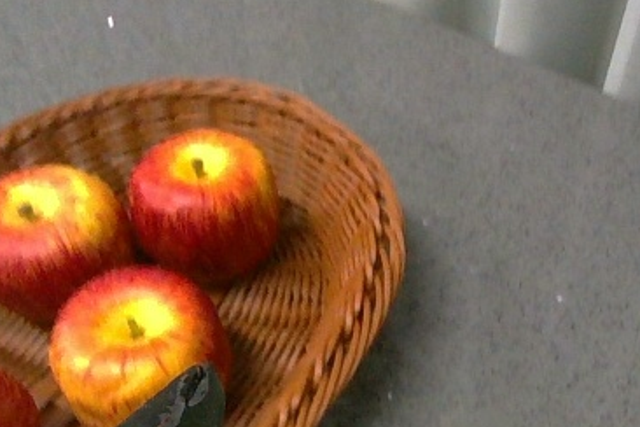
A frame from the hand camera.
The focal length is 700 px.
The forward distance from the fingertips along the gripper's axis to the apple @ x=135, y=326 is 13.9 cm.
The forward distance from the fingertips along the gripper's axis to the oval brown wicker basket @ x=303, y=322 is 20.5 cm.
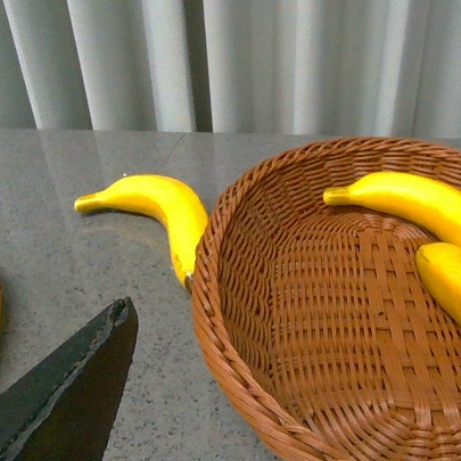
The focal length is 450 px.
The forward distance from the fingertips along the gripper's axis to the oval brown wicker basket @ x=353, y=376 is 10.2 cm.
